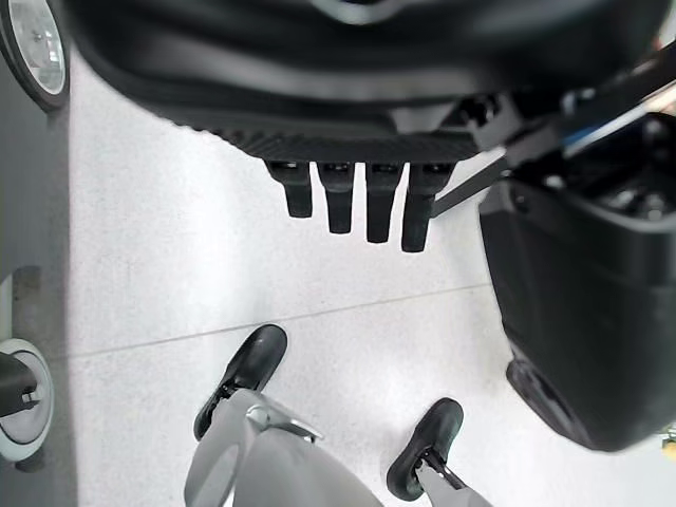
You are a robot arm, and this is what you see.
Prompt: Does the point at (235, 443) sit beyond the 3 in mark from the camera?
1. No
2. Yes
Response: 2.

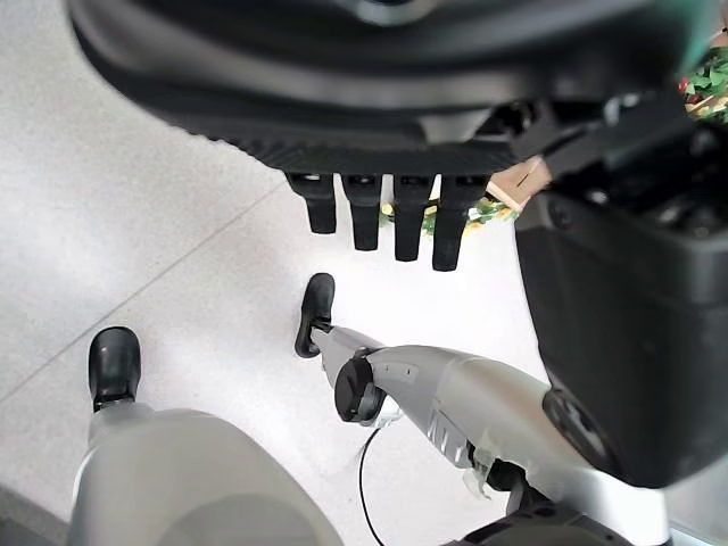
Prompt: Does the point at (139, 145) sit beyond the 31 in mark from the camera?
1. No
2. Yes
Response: 1.

